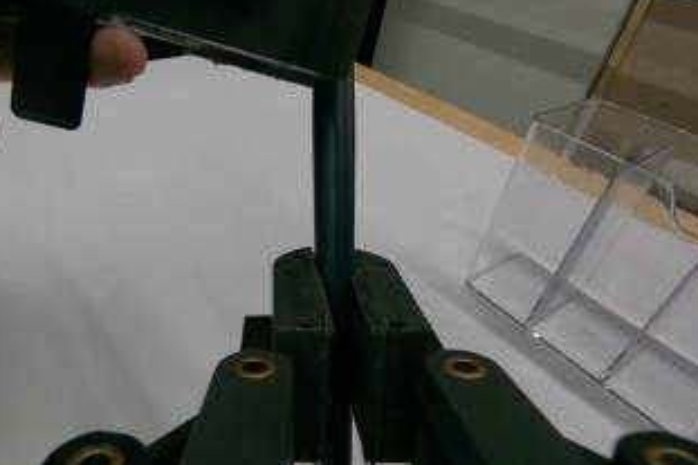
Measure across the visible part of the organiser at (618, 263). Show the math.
Physical size ≈ 11.9 cm
Edge pixels: (599, 380), (690, 136)
Size in pixels = √((690 − 599)² + (380 − 136)²) = 260 px
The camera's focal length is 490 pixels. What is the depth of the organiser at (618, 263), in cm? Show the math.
Depth = focal length × physical size / size in pixels = 490 × 11.9 / 260 = 22.4 cm
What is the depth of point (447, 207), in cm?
34.4
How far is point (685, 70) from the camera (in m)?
1.10
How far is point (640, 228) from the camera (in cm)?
19.5
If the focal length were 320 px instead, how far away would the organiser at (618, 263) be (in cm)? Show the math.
Depth = focal length × physical size / size in pixels = 320 × 11.9 / 260 = 14.6 cm
